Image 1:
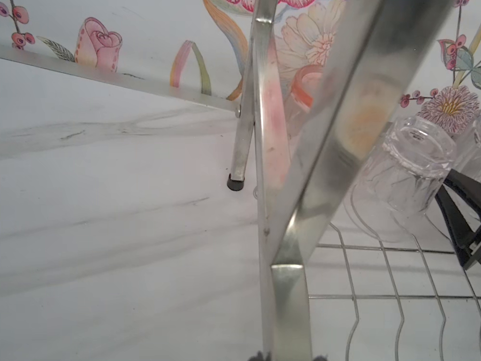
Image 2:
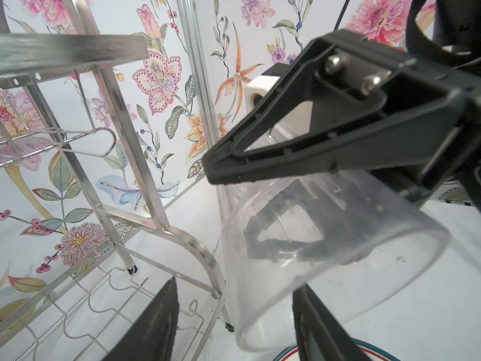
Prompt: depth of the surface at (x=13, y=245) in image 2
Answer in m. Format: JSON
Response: {"value_m": 0.353}

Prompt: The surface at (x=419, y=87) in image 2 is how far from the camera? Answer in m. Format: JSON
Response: {"value_m": 0.071}

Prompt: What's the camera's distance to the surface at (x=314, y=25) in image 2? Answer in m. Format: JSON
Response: {"value_m": 0.467}

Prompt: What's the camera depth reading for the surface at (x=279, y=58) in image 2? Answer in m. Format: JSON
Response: {"value_m": 0.533}

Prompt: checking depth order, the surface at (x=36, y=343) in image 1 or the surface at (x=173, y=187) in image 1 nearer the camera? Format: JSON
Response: {"value": "surface at (x=36, y=343) in image 1"}

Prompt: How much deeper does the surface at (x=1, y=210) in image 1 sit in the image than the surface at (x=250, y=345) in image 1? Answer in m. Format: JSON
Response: {"value_m": 0.043}

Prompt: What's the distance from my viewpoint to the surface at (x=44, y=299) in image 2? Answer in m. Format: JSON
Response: {"value_m": 0.375}

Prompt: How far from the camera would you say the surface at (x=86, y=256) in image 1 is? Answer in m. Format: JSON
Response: {"value_m": 0.255}

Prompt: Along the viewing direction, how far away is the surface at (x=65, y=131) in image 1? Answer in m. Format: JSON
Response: {"value_m": 0.329}

